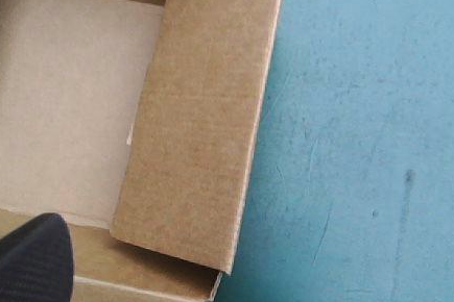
Q: How much further along its pointing direction must the tool tip go to reach the level of the box near <105, 110>?
A: 26.0 cm
Q: so is the box near <105, 110> left of the tool tip or what
Yes or no?
A: yes
